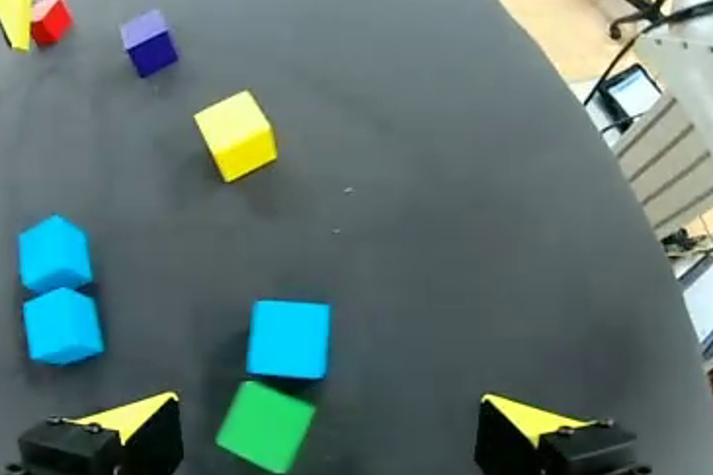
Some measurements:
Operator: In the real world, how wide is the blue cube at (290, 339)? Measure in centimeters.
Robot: 3.1 centimeters
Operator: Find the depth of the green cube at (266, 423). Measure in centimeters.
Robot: 15.3 centimeters
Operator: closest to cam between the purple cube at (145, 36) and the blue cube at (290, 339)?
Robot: The blue cube
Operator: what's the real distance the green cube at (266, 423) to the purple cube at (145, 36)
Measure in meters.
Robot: 0.237 meters
